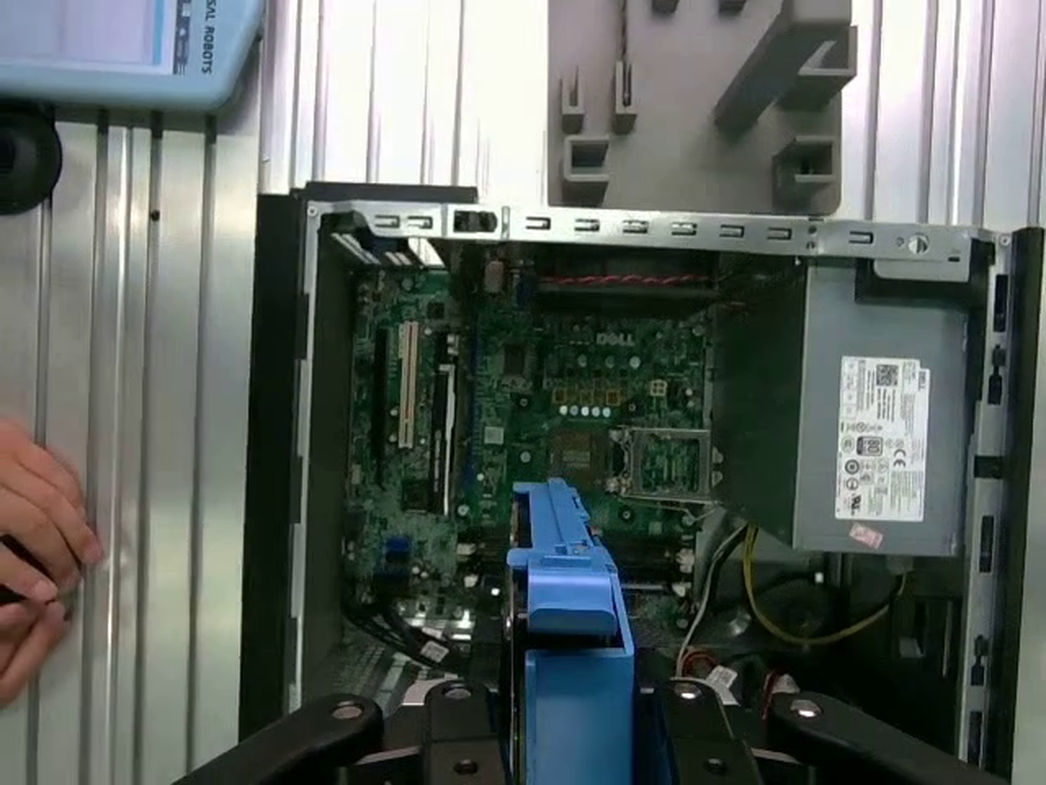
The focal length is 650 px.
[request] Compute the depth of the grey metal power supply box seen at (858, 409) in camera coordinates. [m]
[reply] 0.308 m.
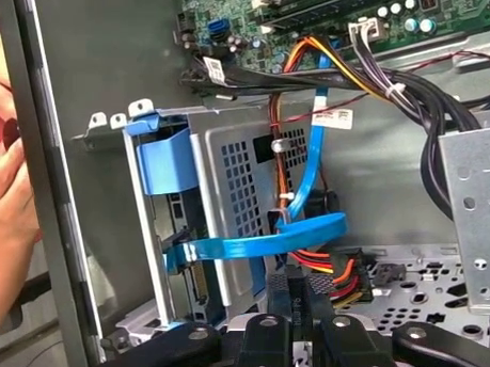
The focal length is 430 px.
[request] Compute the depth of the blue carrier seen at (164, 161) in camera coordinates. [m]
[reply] 0.208 m.
